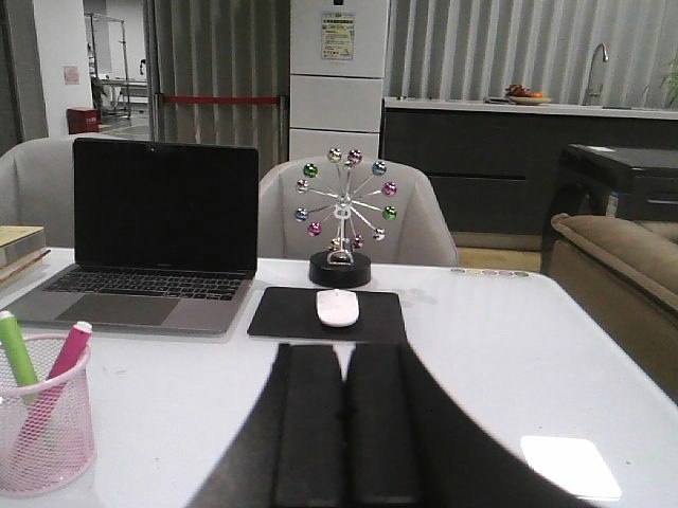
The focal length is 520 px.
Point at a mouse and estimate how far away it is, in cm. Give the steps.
Location: (337, 307)
Edges: (317, 307), (358, 307)
Size in the image = 358 - 317 = 41 px
Actual size ≈ 5.6 cm
Depth = focal length · actual size / size in the image = 520 · 5.6 / 41 = 71.0 cm
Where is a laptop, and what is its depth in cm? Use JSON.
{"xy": [167, 211], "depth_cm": 84.8}
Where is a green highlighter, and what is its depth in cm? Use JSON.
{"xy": [15, 346], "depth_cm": 42.7}
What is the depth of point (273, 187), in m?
1.086
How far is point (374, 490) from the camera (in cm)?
7.7
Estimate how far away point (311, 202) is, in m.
1.060
